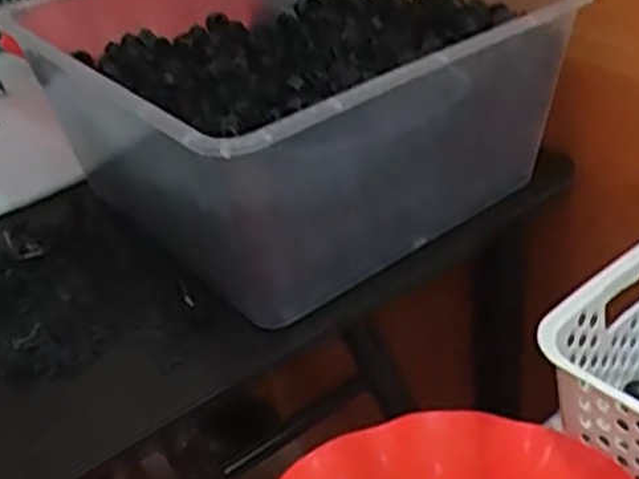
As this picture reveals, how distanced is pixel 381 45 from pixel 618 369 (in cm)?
28.4

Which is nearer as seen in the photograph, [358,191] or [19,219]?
[358,191]

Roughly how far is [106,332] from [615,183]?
386 mm

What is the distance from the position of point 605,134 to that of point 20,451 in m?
0.44

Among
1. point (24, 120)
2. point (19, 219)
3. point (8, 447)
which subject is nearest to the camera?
point (8, 447)

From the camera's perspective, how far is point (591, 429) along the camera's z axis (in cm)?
44.7

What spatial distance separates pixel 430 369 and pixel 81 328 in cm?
31.1

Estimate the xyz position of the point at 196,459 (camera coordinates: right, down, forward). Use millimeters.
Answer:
(-88, 159, 606)

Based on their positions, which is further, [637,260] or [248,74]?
[248,74]

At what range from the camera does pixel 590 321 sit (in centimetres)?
47.9

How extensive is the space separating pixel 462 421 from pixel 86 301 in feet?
0.77

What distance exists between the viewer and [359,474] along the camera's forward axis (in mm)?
473

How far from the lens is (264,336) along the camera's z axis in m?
0.49

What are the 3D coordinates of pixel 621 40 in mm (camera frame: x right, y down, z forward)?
(209, -138, 561)

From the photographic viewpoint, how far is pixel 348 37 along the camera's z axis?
65.1 centimetres

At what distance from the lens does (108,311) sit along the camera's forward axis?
1.658ft

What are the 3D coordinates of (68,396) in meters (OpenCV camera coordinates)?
(-0.144, 0.090, 0.484)

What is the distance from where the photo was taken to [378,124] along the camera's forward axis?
1.486 feet

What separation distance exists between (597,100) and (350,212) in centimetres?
22.4

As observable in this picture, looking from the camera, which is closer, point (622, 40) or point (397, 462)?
point (397, 462)

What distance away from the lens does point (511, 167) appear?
0.58 metres

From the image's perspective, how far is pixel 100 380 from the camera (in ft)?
1.61

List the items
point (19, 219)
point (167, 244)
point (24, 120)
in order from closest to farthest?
point (167, 244) → point (19, 219) → point (24, 120)
